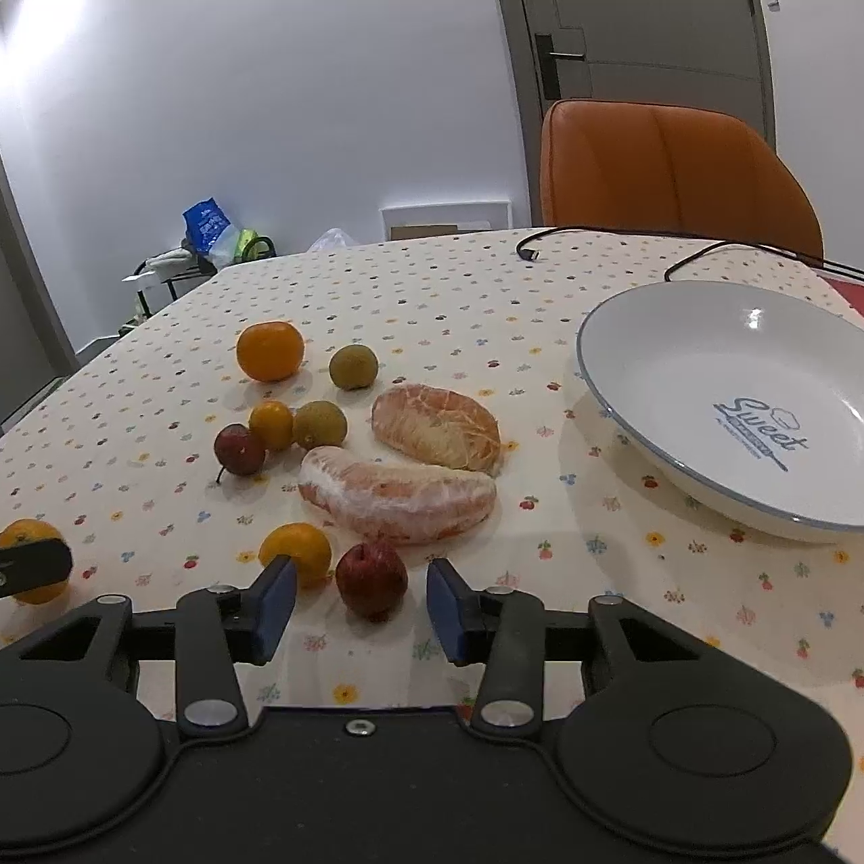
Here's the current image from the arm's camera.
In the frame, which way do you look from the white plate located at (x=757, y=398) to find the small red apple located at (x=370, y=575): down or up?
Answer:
down
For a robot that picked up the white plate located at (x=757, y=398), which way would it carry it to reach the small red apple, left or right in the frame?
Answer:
left
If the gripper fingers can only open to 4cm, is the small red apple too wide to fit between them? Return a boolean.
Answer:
false
